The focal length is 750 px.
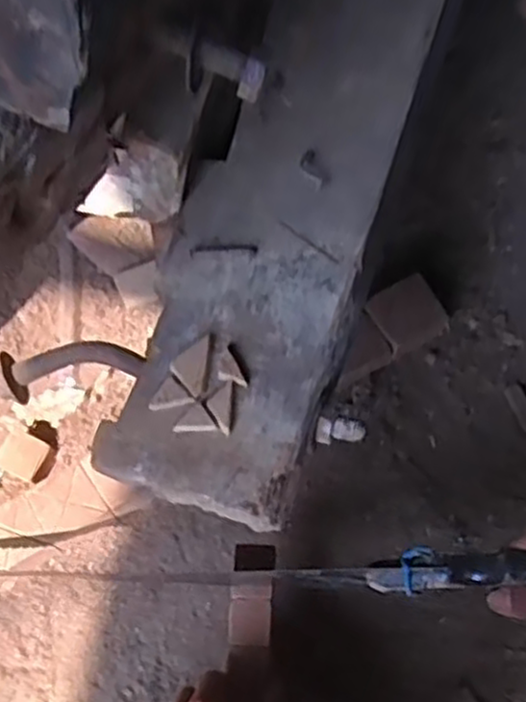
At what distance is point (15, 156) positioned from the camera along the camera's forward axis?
306mm

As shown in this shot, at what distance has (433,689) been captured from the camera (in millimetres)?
575

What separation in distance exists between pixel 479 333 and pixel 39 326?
15.79 inches

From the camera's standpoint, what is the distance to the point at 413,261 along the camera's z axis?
734mm

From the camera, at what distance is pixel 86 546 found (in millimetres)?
631

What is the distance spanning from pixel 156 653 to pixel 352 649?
0.166 metres

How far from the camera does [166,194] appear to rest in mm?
462

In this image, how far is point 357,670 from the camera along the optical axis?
580 millimetres

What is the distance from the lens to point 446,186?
0.760 m

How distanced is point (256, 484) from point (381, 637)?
0.286 metres

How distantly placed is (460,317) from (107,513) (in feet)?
1.209

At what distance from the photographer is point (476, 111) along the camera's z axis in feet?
2.595

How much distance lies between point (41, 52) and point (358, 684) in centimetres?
49.7

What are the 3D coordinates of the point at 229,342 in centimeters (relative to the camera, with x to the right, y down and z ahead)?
(-1.9, 0.0, 42.9)

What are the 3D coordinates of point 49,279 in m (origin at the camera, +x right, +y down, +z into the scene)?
(-0.194, -0.056, 0.718)

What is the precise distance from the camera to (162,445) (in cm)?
40.3

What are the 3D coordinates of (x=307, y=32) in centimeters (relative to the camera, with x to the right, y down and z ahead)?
(2.6, -18.2, 51.6)
